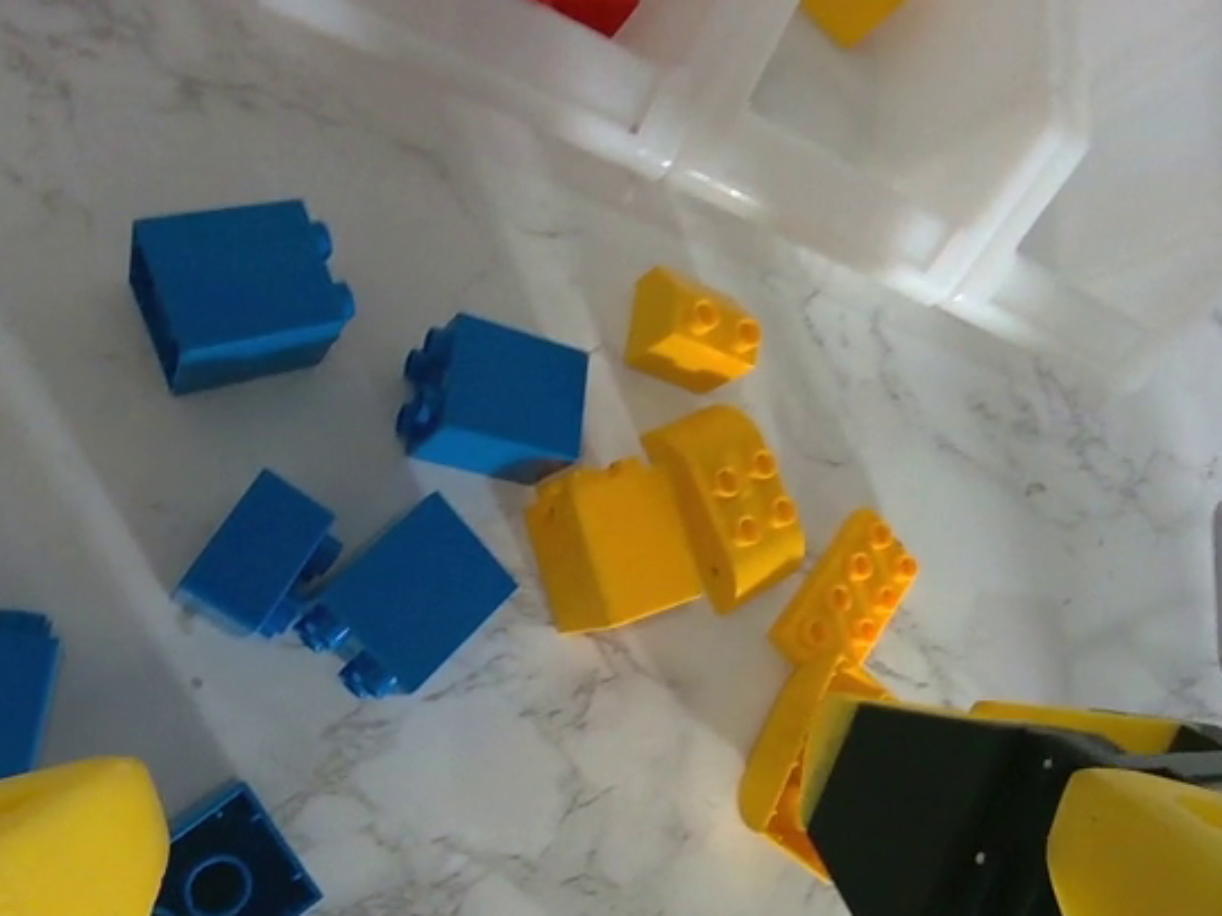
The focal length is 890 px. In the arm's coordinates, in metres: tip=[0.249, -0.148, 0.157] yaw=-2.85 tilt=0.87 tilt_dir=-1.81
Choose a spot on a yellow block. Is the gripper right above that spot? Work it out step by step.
Yellow block: at (608, 538)
Where the gripper would land: (302, 752)
Gap right in the picture ≈ 0.068 m
Gap up in the picture ≈ 0.057 m
Picture right, in the arm's axes = (cos(yaw), sin(yaw)) = (cos(-2.85), sin(-2.85)) = (-0.958, -0.287)
Picture up, in the arm's axes = (-sin(yaw), cos(yaw)) = (0.287, -0.958)
Move = gap right * picture right + gap up * picture up = 0.068 * (-0.958, -0.287) + 0.057 * (0.287, -0.958) = (-0.049, -0.074) m
New position = tip + move = (0.249, -0.148) + (-0.049, -0.074) = (0.200, -0.222) m
Distance to move = sqrt((-0.049)^2 + (-0.074)^2) = 0.089 m
Lined up (within 0.02 m)? 0.089 >= 0.02, so no
